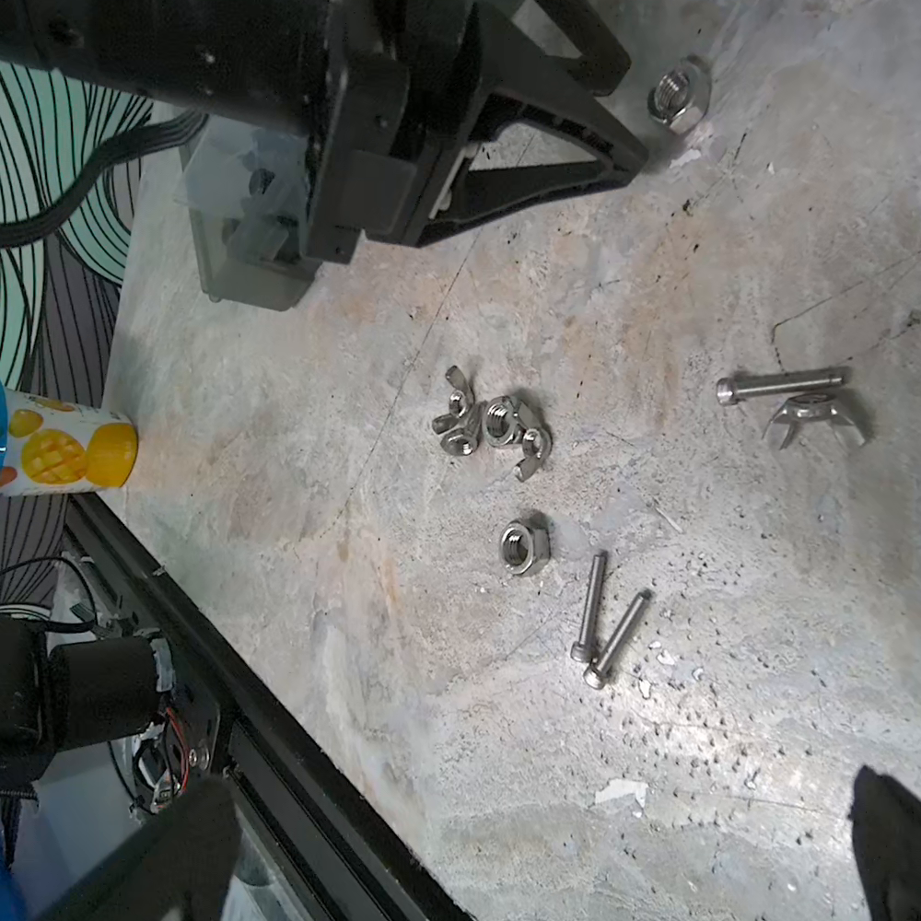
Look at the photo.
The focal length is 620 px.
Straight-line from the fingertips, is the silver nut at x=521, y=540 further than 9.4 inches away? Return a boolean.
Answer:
False
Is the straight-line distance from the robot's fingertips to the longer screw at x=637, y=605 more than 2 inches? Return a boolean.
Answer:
True
